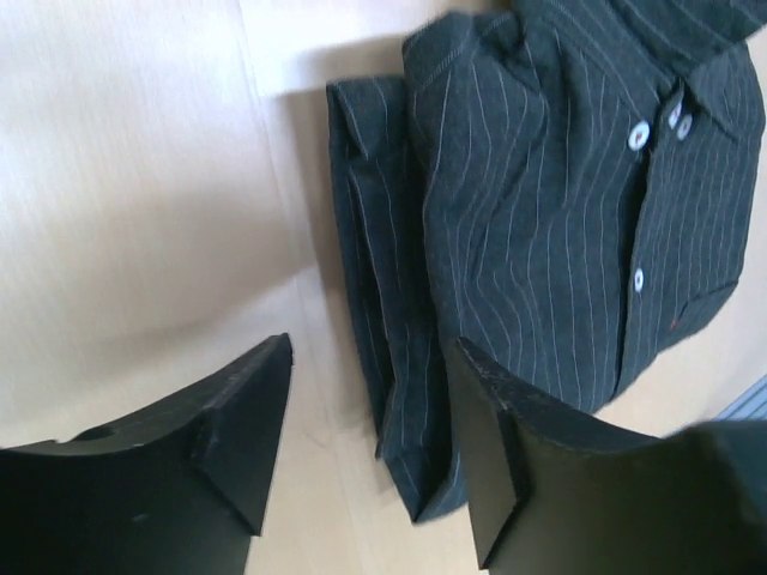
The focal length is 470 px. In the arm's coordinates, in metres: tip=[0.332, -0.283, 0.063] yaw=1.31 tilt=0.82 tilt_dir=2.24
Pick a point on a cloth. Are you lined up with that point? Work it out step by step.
Cloth: pixel (544, 188)
Where the gripper would land if lowered straight down: (307, 308)
Error right in the picture ≈ 0.089 m
Error up in the picture ≈ 0.047 m
Picture right, in the arm's axes = (cos(yaw), sin(yaw)) = (cos(1.31), sin(1.31)) = (0.258, 0.966)
Picture up, in the arm's axes = (-sin(yaw), cos(yaw)) = (-0.966, 0.258)
Move = error right · picture right + error up · picture up = 0.089 · (0.258, 0.966) + 0.047 · (-0.966, 0.258) = (-0.022, 0.098) m
Target = tip + move = (0.332, -0.283) + (-0.022, 0.098) = (0.310, -0.185) m
Length of the move = √((-0.022)² + 0.098²) = 0.100 m
Lined up (within 0.02 m)? 0.100 ≥ 0.02, so no
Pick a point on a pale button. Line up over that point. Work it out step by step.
Pale button: pixel (640, 134)
Where the gripper would land if lowered straight down: (307, 308)
Error right in the picture ≈ 0.145 m
Error up in the picture ≈ 0.069 m
Picture right, in the arm's axes = (cos(yaw), sin(yaw)) = (cos(1.31), sin(1.31)) = (0.258, 0.966)
Picture up, in the arm's axes = (-sin(yaw), cos(yaw)) = (-0.966, 0.258)
Move = error right · picture right + error up · picture up = 0.145 · (0.258, 0.966) + 0.069 · (-0.966, 0.258) = (-0.029, 0.158) m
Target = tip + move = (0.332, -0.283) + (-0.029, 0.158) = (0.303, -0.125) m
Length of the move = √((-0.029)² + 0.158²) = 0.161 m
Lined up already (within 0.02 m)? 0.161 ≥ 0.02, so no
